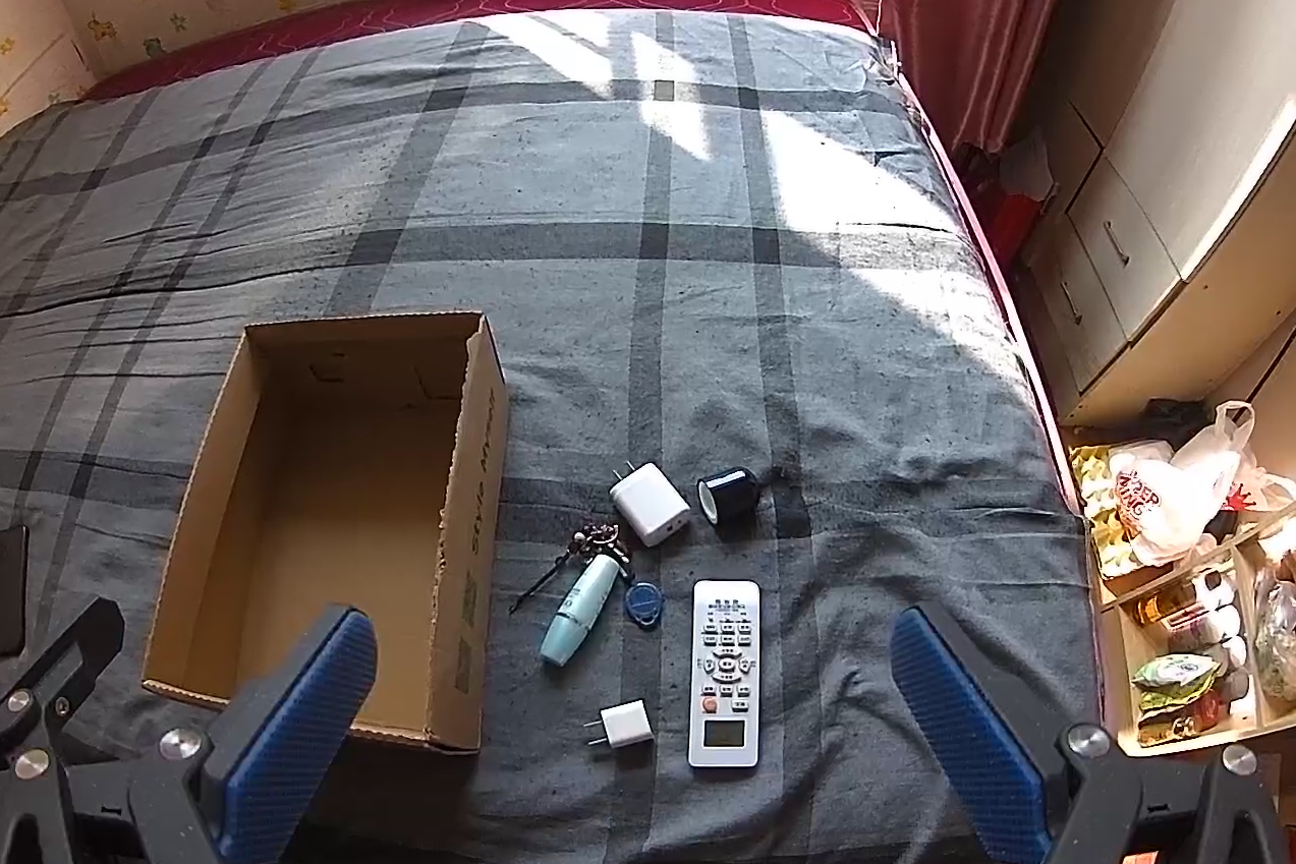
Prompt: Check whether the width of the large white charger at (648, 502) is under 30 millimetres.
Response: No

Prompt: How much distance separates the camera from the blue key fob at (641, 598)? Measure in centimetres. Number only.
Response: 44.9

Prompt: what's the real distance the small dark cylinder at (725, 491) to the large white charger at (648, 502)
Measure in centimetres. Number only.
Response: 5.8

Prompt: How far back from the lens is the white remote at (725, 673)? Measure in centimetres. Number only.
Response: 41.1

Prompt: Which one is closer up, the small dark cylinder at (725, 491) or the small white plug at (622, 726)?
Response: small white plug

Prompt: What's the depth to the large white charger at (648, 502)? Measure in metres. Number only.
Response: 0.471

